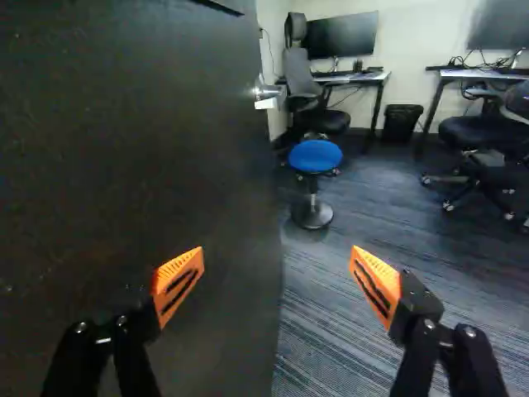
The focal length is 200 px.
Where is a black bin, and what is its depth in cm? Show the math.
Location: (402, 122)
Edges: (399, 143), (404, 104)
Size in pixels = √((404 − 399)² + (143 − 104)²) = 39 px
True size ≈ 41.5 cm
Depth = focal length × true size / size in pixels = 200 × 41.5 / 39 = 212.8 cm
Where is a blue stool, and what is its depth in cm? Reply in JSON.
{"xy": [314, 155], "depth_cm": 116.6}
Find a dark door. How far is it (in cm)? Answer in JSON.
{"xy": [156, 133], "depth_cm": 17.7}
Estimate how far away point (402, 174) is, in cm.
183.4
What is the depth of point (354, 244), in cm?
129.5
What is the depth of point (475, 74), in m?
1.53
